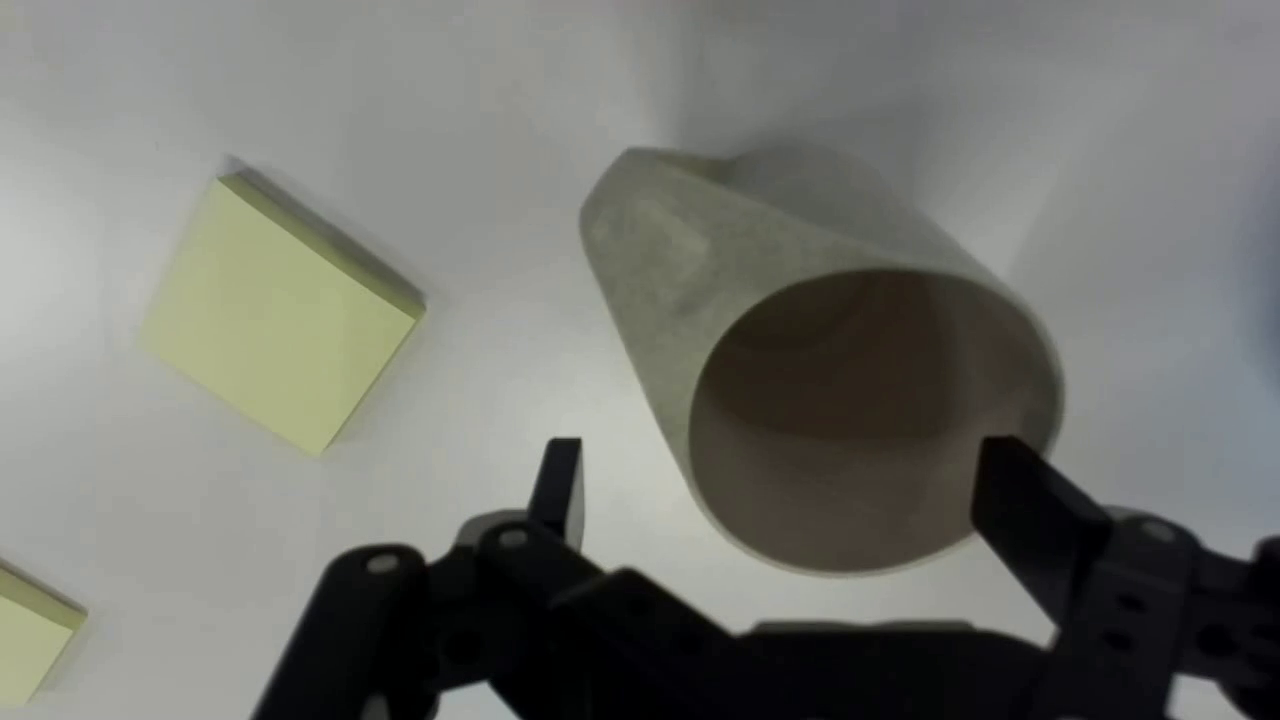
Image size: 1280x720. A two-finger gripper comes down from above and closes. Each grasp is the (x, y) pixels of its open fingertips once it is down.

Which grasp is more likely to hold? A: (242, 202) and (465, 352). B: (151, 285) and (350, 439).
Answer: B

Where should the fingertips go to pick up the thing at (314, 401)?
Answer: [[172, 246], [388, 391]]

